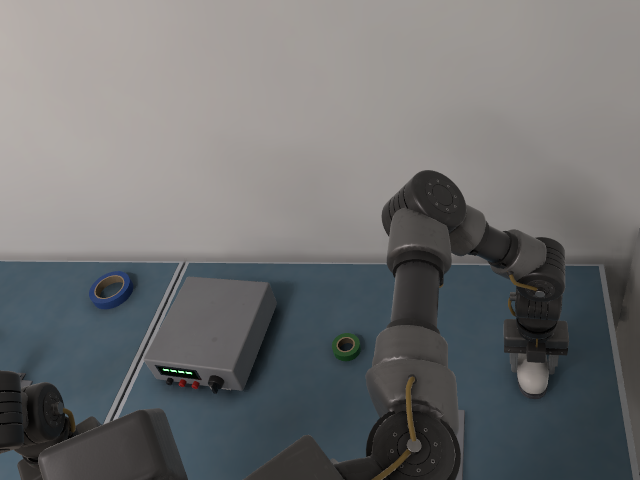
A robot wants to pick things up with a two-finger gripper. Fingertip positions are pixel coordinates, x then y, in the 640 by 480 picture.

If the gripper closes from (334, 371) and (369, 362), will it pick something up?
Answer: No

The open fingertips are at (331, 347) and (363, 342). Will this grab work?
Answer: Yes

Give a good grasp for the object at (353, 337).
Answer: [[328, 354], [365, 343]]

